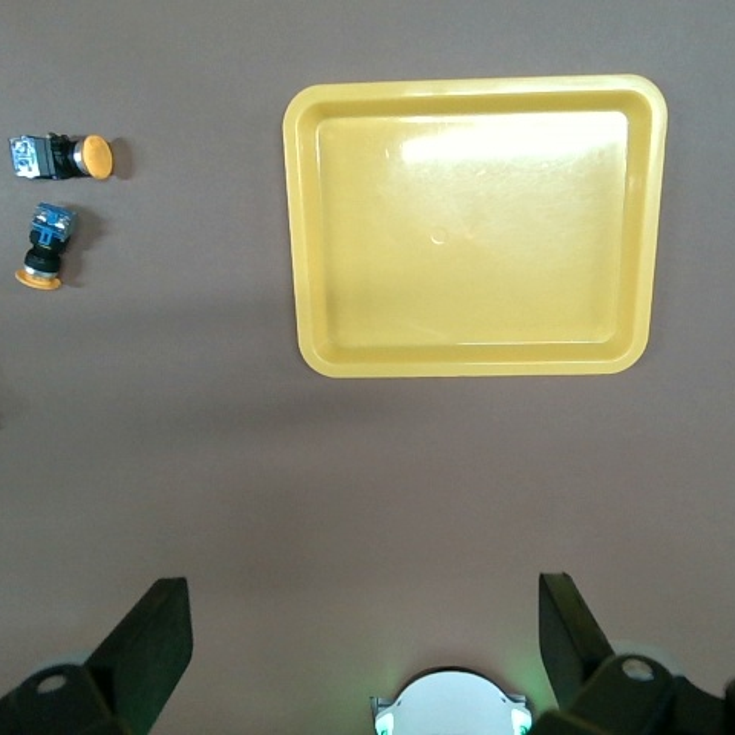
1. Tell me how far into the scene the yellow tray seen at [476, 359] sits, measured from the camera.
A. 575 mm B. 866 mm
A. 575 mm
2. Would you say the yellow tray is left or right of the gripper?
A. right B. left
A. right
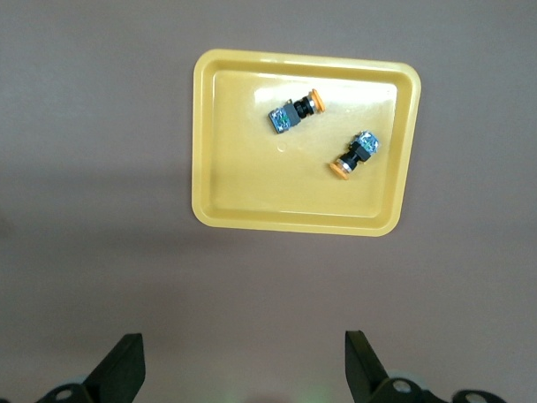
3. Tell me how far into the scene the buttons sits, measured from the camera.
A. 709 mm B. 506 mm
B. 506 mm
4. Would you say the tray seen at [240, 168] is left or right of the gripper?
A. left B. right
A. left
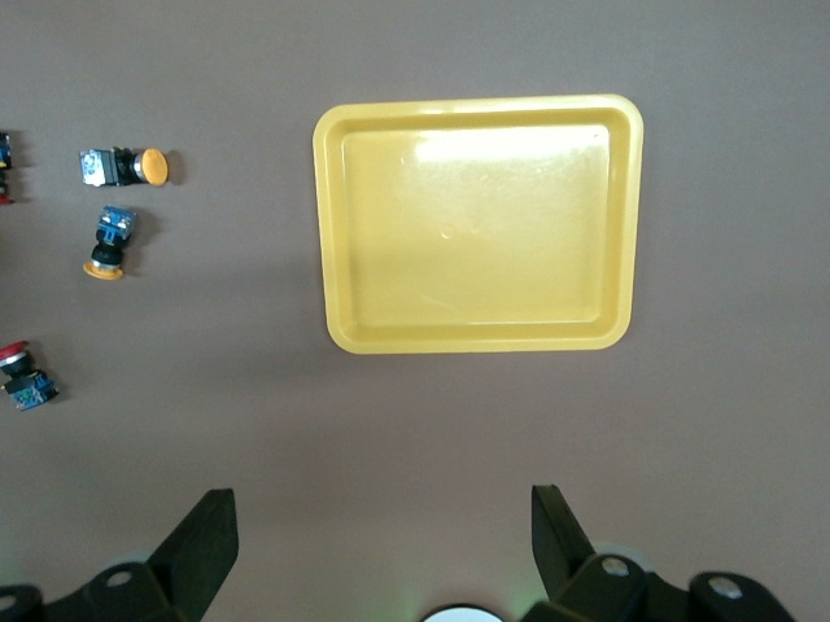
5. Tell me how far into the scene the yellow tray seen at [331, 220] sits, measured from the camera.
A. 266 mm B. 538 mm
B. 538 mm
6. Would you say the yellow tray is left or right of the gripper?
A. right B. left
B. left
